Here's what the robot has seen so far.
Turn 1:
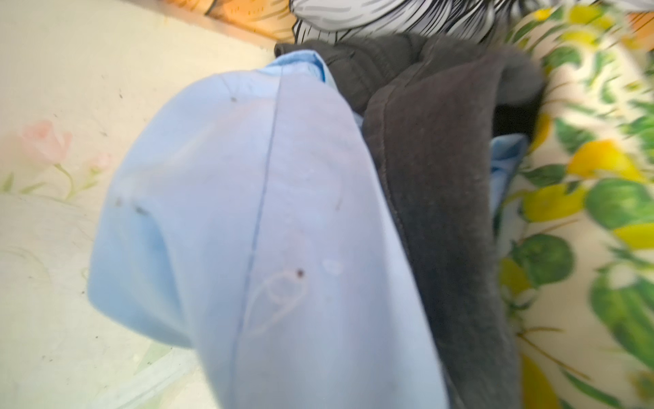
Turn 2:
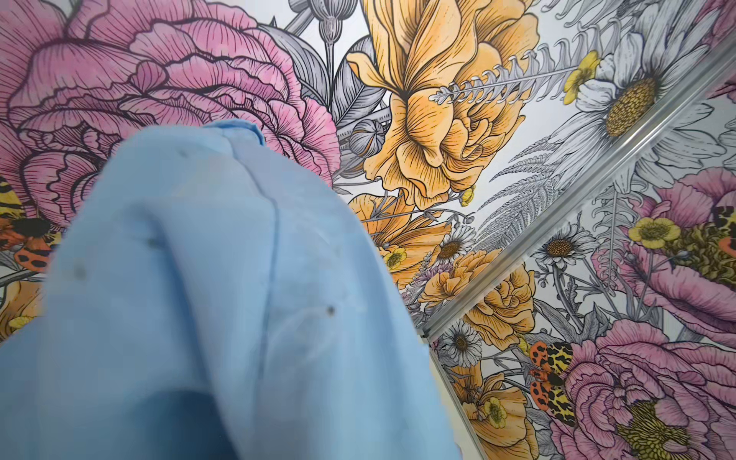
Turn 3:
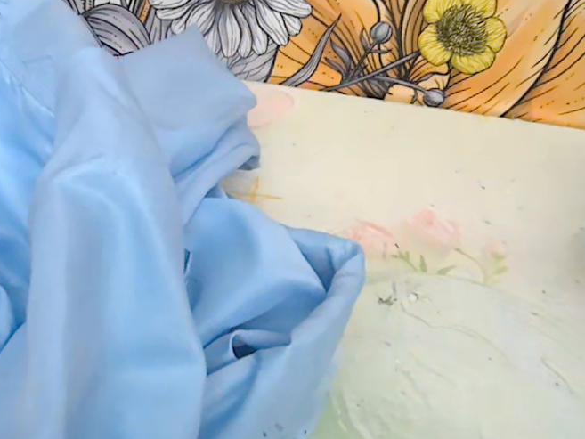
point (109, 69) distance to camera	6.6 inches
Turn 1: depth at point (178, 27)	8.0 inches
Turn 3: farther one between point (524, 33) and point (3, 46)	Point (524, 33)
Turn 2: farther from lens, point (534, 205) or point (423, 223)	Point (534, 205)
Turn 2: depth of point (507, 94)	14.8 inches
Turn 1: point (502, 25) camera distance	8.8 inches
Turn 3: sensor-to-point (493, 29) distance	17.0 inches
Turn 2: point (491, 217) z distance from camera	22.2 inches
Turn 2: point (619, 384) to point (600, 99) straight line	19.8 inches
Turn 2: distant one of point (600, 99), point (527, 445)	Point (527, 445)
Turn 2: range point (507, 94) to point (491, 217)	10.3 inches
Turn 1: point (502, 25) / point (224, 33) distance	10.6 inches
